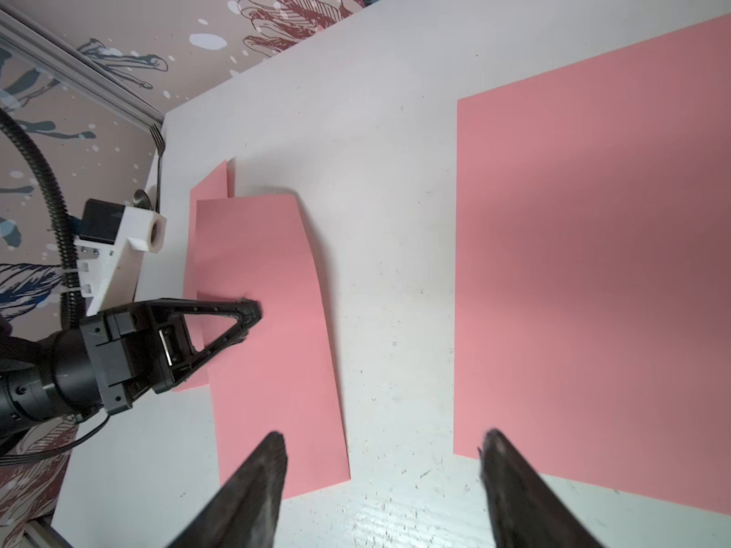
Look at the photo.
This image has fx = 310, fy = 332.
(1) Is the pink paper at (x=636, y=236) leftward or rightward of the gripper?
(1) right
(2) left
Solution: 1
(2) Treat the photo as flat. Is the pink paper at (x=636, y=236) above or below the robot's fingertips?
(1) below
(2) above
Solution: 2
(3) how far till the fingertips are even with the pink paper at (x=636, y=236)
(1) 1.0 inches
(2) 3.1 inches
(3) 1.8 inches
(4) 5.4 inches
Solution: 4
